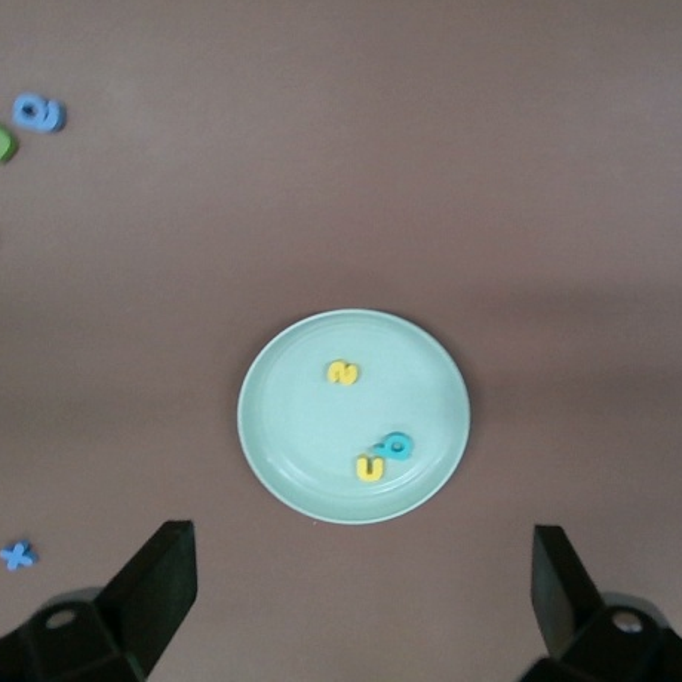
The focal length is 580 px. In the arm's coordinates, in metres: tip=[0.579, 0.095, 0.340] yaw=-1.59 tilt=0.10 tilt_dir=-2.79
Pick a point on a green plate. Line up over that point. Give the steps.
Green plate: at (280, 415)
Going straight down, the gripper lands at: (375, 317)
Offset right in the picture ~ -0.086 m
Offset up in the picture ~ -0.091 m
Picture right, in the arm's axes = (cos(yaw), sin(yaw)) = (cos(-1.59), sin(-1.59)) = (-0.019, -1.000)
Picture up, in the arm's axes = (-sin(yaw), cos(yaw)) = (1.000, -0.019)
Move = offset right * picture right + offset up * picture up = -0.086 * (-0.019, -1.000) + (-0.091) * (1.000, -0.019) = (-0.089, 0.088) m
Goal = tip + move = (0.579, 0.095) + (-0.089, 0.088) = (0.490, 0.183) m
Length of the move = sqrt((-0.089)**2 + 0.088**2) = 0.125 m
Lined up before the move (within 0.02 m)? 0.125 >= 0.02, so no
